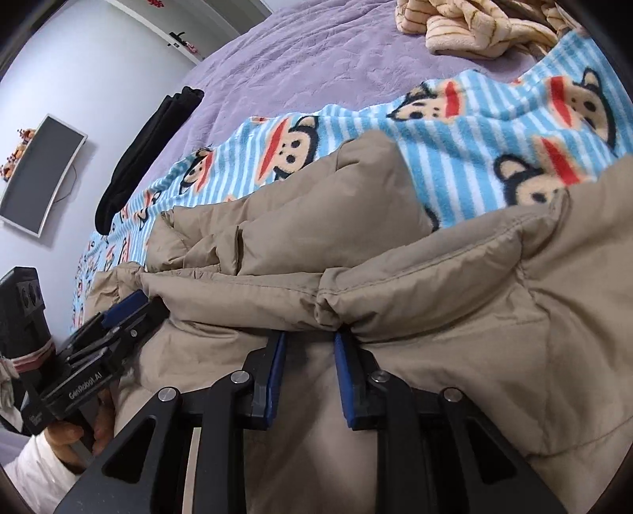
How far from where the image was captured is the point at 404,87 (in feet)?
0.645

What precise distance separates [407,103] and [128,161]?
71.6 centimetres

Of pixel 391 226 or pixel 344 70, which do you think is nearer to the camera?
pixel 391 226

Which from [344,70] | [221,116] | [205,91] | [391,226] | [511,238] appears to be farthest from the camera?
[205,91]

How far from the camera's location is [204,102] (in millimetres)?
466

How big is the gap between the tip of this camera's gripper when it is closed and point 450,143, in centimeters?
16.7

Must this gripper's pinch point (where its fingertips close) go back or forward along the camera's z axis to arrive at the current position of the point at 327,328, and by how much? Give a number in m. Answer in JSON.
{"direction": "back", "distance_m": 0.027}

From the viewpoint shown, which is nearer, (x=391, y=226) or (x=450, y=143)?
(x=391, y=226)

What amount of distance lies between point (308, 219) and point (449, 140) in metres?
0.133

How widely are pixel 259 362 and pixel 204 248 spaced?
11.1 cm

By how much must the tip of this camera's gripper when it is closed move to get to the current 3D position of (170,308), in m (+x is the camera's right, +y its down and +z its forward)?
(-0.088, -0.012, 0.001)

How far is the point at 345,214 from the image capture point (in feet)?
0.352

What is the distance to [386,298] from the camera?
3.47 inches

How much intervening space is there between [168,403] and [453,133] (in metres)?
0.226

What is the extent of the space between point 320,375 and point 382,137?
126 millimetres

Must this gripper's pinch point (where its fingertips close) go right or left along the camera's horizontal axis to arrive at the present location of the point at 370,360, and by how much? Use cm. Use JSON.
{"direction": "right", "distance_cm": 2.2}

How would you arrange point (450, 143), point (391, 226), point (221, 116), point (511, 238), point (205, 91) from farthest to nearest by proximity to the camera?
point (205, 91)
point (221, 116)
point (450, 143)
point (391, 226)
point (511, 238)

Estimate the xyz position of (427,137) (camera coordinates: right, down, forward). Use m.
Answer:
(0.092, -0.103, 0.154)

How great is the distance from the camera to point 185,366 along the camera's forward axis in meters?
0.121

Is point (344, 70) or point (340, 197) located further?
point (344, 70)

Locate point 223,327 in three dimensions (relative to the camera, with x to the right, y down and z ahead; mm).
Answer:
(-45, 31, 118)

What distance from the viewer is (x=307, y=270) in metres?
0.115

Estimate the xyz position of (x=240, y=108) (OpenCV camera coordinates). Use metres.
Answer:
(-0.125, -0.285, 0.351)

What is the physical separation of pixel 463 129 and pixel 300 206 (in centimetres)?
14.3

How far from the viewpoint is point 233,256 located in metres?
0.140

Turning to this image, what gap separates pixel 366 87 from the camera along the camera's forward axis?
0.229m

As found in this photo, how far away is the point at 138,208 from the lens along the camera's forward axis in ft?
1.264
